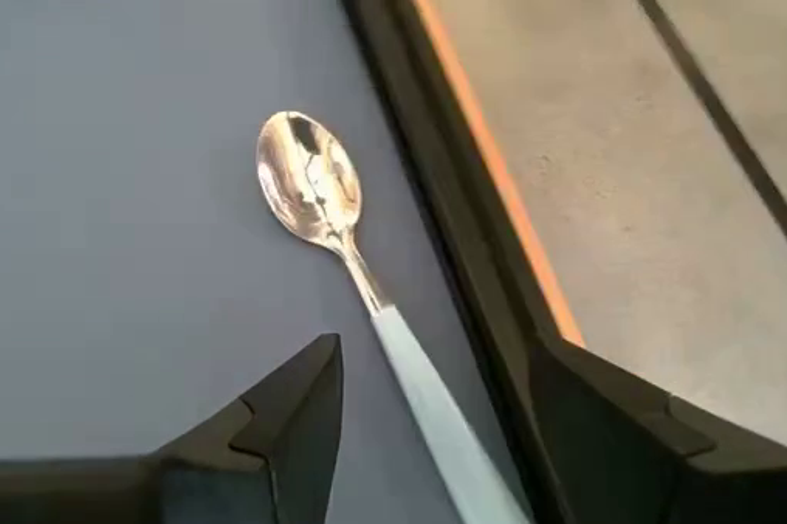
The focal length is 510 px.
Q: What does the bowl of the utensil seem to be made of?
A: It seems to be made of shiny metal.
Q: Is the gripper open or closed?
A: It is open.
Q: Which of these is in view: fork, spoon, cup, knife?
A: Spoon
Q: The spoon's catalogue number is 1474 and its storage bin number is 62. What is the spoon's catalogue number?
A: It is 1474.
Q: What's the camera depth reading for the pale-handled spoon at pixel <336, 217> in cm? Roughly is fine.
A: 15 cm.
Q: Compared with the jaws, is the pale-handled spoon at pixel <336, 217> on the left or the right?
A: Left.
